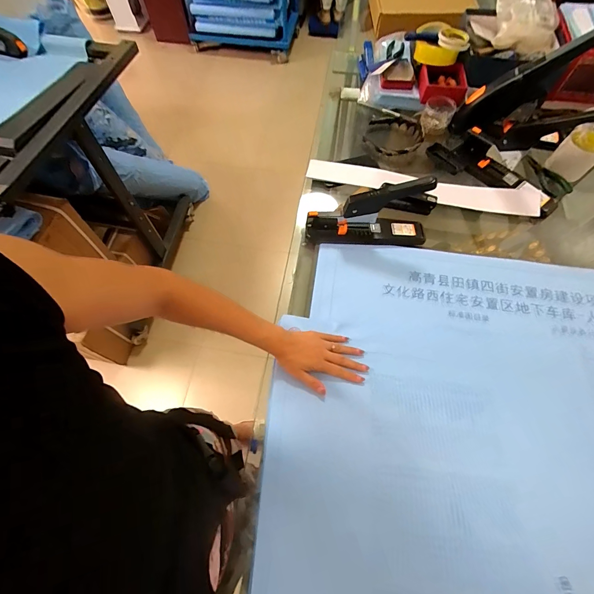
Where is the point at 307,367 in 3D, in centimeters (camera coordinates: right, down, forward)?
(1.9, 13.1, 60.6)

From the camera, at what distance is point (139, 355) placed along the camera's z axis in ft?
5.321

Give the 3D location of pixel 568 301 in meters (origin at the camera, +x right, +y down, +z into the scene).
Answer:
(0.591, 0.010, 0.703)

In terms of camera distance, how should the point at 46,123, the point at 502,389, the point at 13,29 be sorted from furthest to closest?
the point at 13,29, the point at 46,123, the point at 502,389

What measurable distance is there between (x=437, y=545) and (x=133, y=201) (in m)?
1.474

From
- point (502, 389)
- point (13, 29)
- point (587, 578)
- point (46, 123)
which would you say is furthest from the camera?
point (13, 29)

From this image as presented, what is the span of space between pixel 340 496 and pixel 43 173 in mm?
1515

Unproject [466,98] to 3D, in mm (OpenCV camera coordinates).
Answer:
(489, -572, 915)

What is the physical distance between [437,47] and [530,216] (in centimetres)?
58.3

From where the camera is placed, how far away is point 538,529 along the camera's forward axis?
0.494m

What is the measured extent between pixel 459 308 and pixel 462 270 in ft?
0.312

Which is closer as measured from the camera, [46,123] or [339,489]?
[339,489]

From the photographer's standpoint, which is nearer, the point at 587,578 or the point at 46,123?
the point at 587,578

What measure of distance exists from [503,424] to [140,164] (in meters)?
1.790

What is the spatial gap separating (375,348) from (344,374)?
0.327 feet

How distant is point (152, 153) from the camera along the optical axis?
75.72 inches

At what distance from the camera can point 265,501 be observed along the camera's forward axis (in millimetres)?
538

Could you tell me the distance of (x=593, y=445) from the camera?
586 millimetres

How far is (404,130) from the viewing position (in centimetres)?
97.7

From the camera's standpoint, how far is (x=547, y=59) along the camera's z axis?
765mm

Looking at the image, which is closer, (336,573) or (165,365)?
(336,573)

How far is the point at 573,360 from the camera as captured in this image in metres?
0.653

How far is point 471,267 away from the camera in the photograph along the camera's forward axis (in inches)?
29.19
